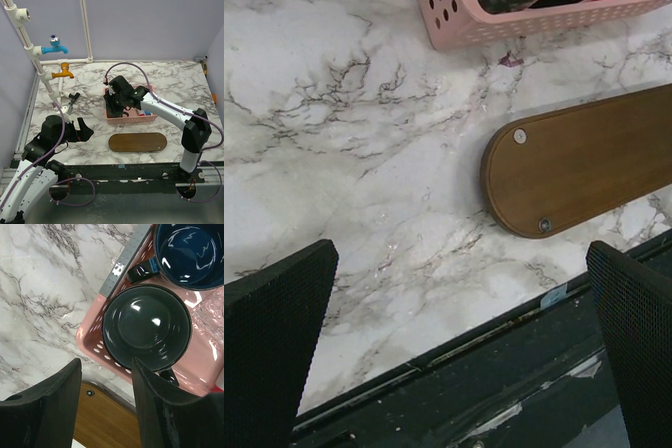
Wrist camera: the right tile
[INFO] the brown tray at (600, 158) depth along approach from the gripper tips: 19.1 centimetres.
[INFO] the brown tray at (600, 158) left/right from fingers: 11.8 centimetres to the right.
